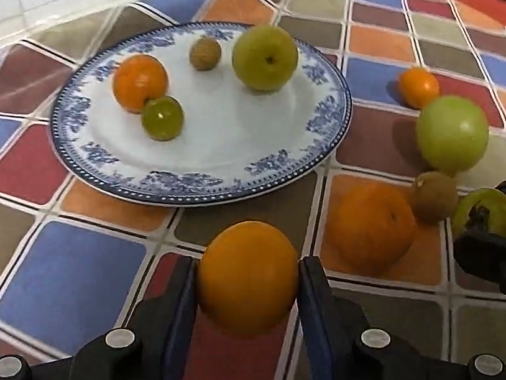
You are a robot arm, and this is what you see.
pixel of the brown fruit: (433, 196)
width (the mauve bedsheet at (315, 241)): not visible
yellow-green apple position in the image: (265, 58)
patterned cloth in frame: yes
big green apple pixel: (452, 134)
